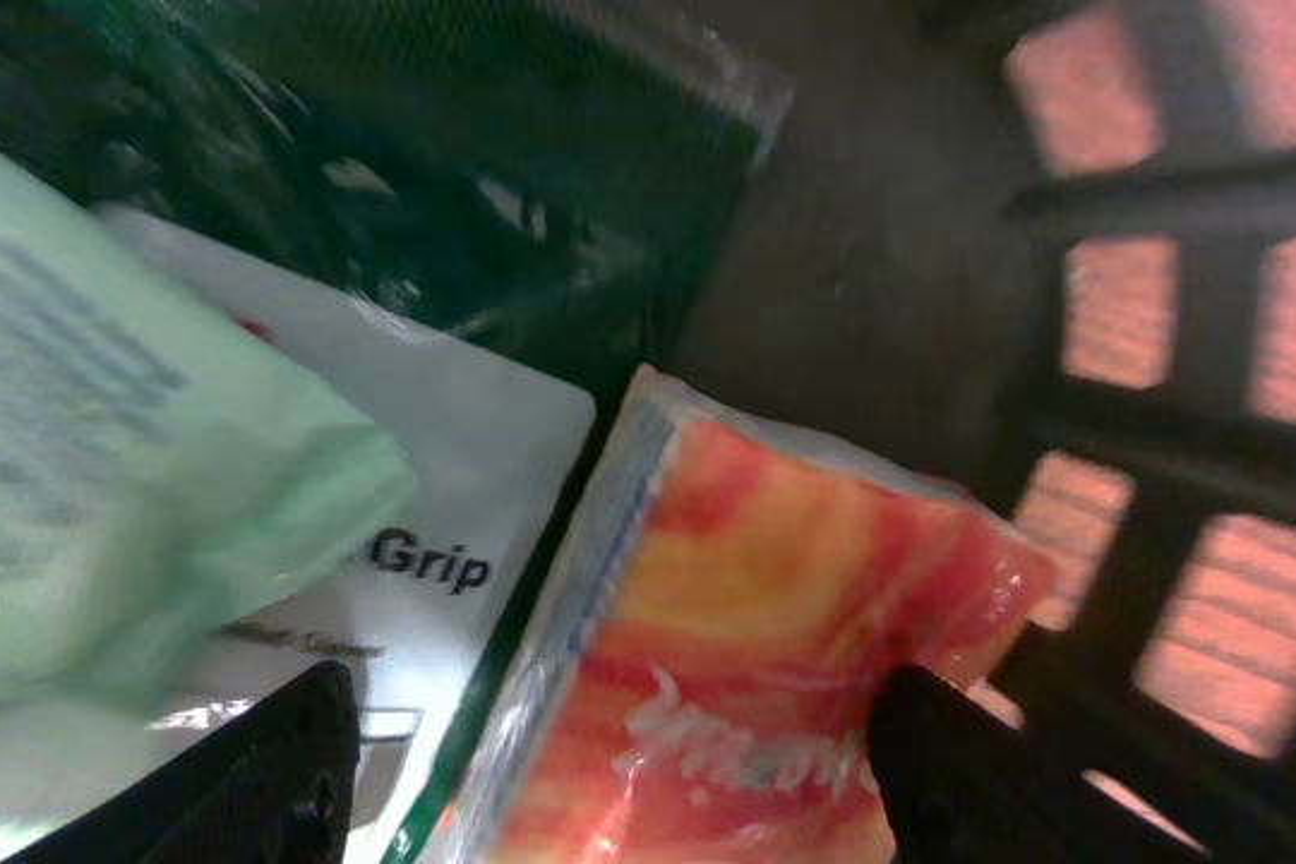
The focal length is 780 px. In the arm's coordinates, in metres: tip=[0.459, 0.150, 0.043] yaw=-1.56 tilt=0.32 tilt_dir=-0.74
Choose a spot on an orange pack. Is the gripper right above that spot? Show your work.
Orange pack: pixel (774, 567)
Where the gripper would land: (602, 708)
Offset right in the image ≈ 0.014 m
Offset up in the image ≈ 0.024 m
Image right, in the arm's axes = (cos(yaw), sin(yaw)) = (cos(-1.56), sin(-1.56)) = (0.011, -1.000)
Image up, in the arm's axes = (-sin(yaw), cos(yaw)) = (1.000, 0.011)
Move = offset right · image right + offset up · image up = 0.014 · (0.011, -1.000) + 0.024 · (1.000, 0.011) = (0.024, -0.014) m
Goal = tip + move = (0.459, 0.150) + (0.024, -0.014) = (0.483, 0.136) m
Distance to move = √(0.024² + (-0.014)²) = 0.028 m
Lined up (within 0.02 m)? 0.028 ≥ 0.02, so no
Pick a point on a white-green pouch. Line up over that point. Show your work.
White-green pouch: pixel (111, 478)
Where the gripper would land: (602, 708)
Offset right in the image ≈ -0.046 m
Offset up in the image ≈ 0.034 m
Image right, in the arm's axes = (cos(yaw), sin(yaw)) = (cos(-1.56), sin(-1.56)) = (0.011, -1.000)
Image up, in the arm's axes = (-sin(yaw), cos(yaw)) = (1.000, 0.011)
Move = offset right · image right + offset up · image up = -0.046 · (0.011, -1.000) + 0.034 · (1.000, 0.011) = (0.033, 0.046) m
Goal = tip + move = (0.459, 0.150) + (0.033, 0.046) = (0.492, 0.196) m
Distance to move = √(0.033² + 0.046²) = 0.057 m
Already lined up (within 0.02 m)? 0.057 ≥ 0.02, so no
